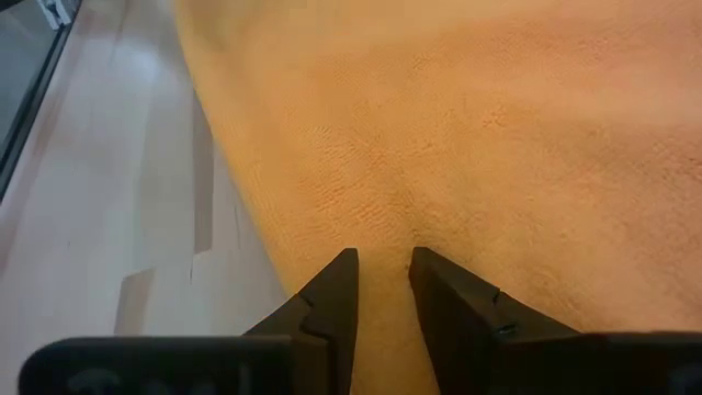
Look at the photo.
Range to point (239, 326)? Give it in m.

0.104 meters

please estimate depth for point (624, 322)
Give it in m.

0.081 meters

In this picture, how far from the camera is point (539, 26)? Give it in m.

0.119 meters

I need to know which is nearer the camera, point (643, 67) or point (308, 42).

point (643, 67)

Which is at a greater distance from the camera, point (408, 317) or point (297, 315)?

point (408, 317)

